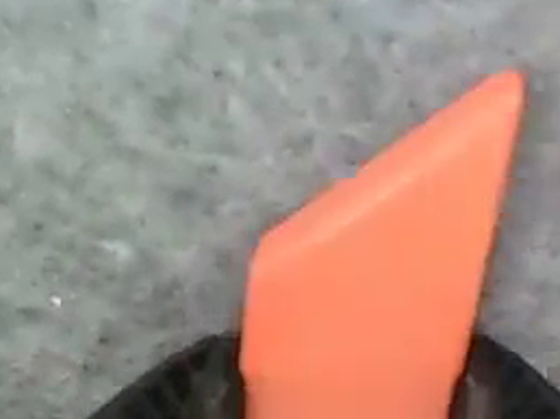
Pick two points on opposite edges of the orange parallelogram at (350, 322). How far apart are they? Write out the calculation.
Actual span ≈ 2.6 cm
Endpoints: (245, 298), (467, 350)
Apparent span = √((467 - 245)² + (350 - 298)²) = 228 px
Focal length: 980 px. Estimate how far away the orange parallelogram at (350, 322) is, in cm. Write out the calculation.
Depth = focal length · actual span / apparent span = 980 · 2.6 / 228 = 11.2 cm
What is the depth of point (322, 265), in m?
0.104
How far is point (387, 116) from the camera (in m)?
0.105
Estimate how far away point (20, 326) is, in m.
0.118
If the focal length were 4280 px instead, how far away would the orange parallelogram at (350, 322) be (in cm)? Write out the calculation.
Depth = focal length · actual span / apparent span = 4280 · 2.6 / 228 = 48.8 cm
